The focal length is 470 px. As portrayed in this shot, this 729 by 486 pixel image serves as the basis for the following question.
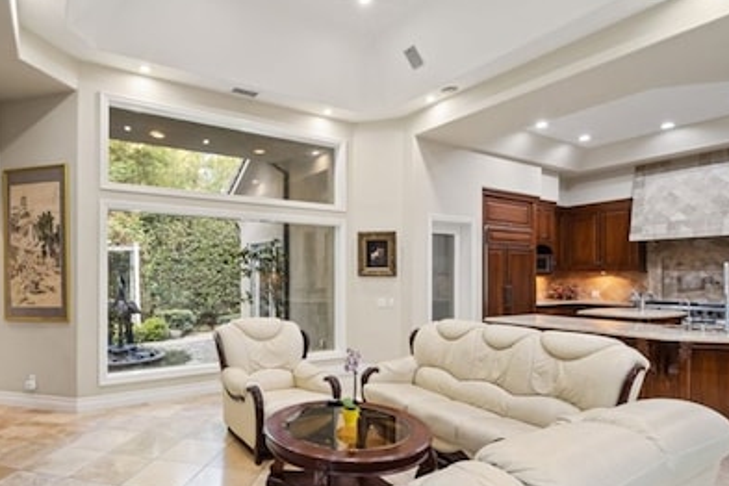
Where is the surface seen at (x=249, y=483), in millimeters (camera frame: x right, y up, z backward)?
(-782, -1608, -2901)

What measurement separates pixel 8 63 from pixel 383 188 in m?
4.34

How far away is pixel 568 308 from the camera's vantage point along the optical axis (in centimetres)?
909

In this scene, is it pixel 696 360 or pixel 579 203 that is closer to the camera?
pixel 696 360

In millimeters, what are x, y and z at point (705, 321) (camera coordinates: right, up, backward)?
(3443, -859, -5443)

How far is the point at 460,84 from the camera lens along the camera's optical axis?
5510 millimetres

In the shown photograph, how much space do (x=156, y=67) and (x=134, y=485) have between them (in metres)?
3.88

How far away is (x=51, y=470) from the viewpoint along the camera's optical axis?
2.86 m

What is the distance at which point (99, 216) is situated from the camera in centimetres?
443

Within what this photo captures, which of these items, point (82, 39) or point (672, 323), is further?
point (672, 323)

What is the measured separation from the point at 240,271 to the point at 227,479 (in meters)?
3.20

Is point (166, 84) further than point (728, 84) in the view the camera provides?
No

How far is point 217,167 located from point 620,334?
445 centimetres

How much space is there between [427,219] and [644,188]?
415 cm

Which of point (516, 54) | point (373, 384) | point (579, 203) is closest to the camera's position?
point (373, 384)

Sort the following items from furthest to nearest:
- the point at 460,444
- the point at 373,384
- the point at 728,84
the point at 728,84, the point at 373,384, the point at 460,444

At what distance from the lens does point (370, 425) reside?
281 centimetres

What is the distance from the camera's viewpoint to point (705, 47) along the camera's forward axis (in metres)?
4.32

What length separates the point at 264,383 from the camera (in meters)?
3.71

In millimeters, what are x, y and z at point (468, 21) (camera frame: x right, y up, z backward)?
(889, 2031, -4731)

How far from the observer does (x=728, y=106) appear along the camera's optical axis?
6.88 metres

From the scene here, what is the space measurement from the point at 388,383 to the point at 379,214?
2.85 meters

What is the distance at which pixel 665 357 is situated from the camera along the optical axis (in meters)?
4.47
